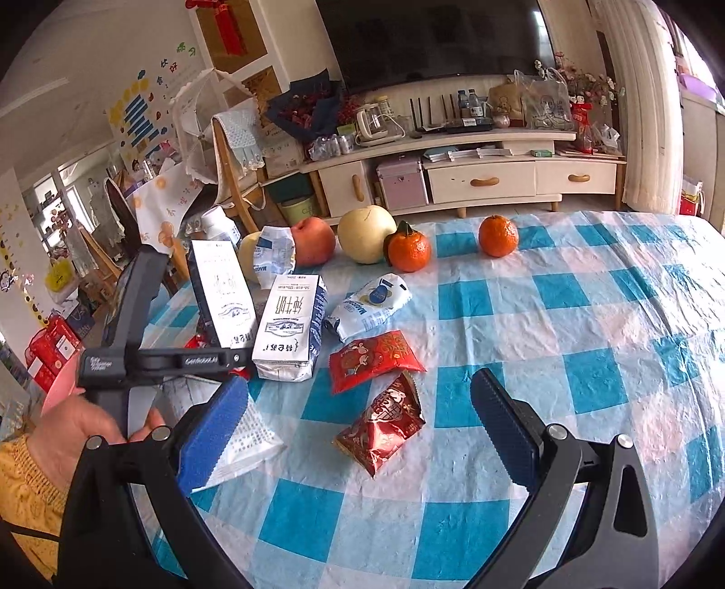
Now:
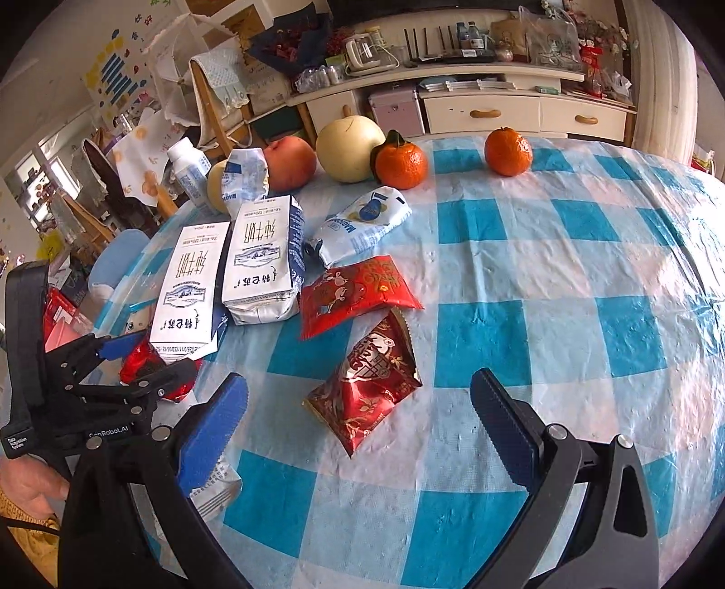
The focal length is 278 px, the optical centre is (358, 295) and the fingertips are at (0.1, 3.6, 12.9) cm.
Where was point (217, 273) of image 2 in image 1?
[249, 335]
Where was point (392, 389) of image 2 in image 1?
[403, 428]
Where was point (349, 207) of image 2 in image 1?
[361, 290]
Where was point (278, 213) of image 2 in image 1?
[306, 291]
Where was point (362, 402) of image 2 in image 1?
[382, 437]
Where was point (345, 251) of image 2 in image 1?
[357, 329]
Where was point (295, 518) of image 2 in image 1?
[325, 530]
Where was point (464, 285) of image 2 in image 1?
[458, 353]
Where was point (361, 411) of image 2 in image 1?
[381, 443]
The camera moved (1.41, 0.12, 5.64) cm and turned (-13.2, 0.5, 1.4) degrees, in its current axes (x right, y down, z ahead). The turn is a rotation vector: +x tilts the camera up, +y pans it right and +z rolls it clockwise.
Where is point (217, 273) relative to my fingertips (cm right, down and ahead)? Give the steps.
Same point in image 1: (249, 335)
Lens distortion: too large to triangulate
Depth by eye ~ 20.5 cm
Right of the camera ~ -11.5 cm
Down from the camera ~ -1.8 cm
From the fingertips = (right, down, depth) - fingertips = (-11.5, -1.8, 20.5) - (0.1, 3.6, 12.9) = (-11.6, -5.4, 7.6) cm
Would the fingertips close on that exact spot? no
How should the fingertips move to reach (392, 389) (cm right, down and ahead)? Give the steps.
Same point in image 1: (403, 428)
Lens distortion: too large to triangulate
Depth by eye ~ 13.0 cm
Right of the camera ~ 1.7 cm
Down from the camera ~ 4.6 cm
From the fingertips = (right, down, depth) - fingertips = (1.7, 4.6, 13.0) - (0.1, 3.6, 12.9) = (1.6, 1.0, 0.1) cm
Would the fingertips close on that exact spot? yes
